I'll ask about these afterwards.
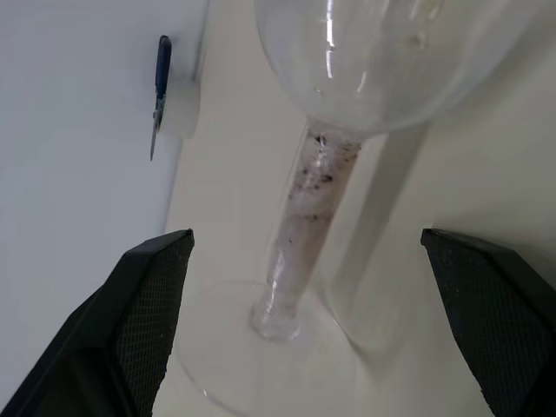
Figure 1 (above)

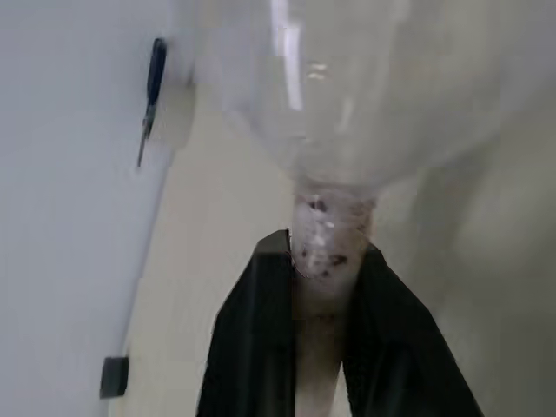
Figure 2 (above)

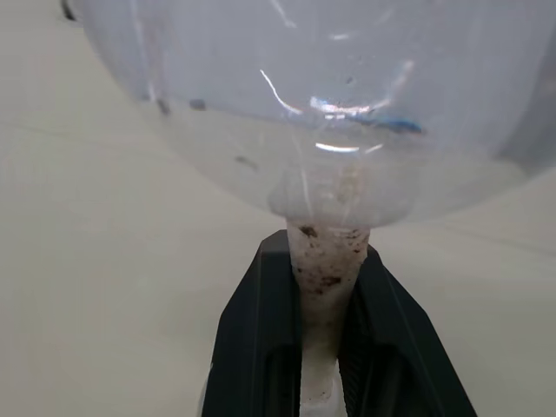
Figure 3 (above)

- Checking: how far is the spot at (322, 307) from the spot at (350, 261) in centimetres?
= 1.1
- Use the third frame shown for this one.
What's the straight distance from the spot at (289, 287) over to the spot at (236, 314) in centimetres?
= 1.1
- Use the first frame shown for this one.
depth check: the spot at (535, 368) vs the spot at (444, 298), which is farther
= spot at (444, 298)
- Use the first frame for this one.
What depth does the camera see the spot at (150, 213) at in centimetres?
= 59.8
